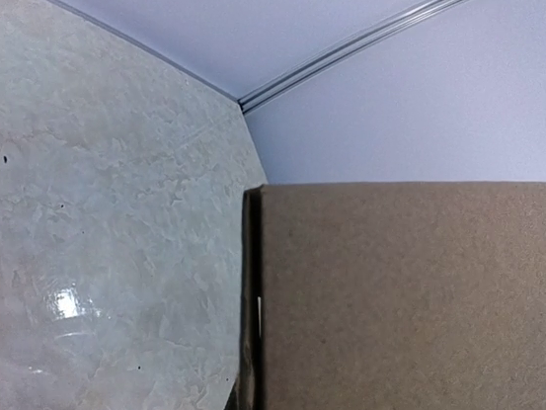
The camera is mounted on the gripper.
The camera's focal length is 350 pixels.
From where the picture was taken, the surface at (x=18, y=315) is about 19 centimeters away.
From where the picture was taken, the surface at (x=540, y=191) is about 6 centimeters away.
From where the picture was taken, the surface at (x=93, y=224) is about 29 centimeters away.
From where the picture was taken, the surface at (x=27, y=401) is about 17 centimeters away.
